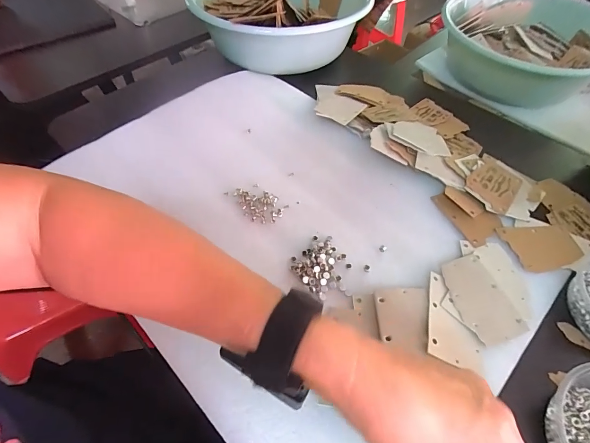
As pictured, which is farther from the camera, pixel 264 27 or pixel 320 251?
pixel 264 27

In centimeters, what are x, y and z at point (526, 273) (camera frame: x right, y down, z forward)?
(24.0, 5.4, 35.1)

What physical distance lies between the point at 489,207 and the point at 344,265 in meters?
0.184

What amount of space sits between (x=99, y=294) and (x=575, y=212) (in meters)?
0.507

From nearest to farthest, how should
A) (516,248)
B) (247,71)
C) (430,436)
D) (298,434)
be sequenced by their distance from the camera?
(430,436) < (298,434) < (516,248) < (247,71)

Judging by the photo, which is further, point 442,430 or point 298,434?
point 298,434

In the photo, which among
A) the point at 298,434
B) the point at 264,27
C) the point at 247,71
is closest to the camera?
the point at 298,434

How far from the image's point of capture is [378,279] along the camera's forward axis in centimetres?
34.1

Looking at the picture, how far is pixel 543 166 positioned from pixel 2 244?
688mm

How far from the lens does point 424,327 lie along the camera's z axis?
30.0 cm

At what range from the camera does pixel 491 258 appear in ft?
1.170

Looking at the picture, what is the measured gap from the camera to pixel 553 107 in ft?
1.898

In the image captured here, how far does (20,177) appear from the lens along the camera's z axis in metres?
0.214

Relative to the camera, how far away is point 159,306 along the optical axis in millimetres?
213

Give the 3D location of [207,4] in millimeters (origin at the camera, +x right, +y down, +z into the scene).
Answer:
(-154, -383, 600)

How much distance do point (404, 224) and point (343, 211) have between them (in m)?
0.070

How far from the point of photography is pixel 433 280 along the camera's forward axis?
13.16 inches

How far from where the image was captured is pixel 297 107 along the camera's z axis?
1.637ft

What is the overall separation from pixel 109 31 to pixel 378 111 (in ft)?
1.919

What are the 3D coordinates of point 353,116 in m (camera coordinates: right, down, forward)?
(0.085, -0.152, 0.490)

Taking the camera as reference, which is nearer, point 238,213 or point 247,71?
point 238,213

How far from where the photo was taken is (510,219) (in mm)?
387

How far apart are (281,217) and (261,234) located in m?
0.033
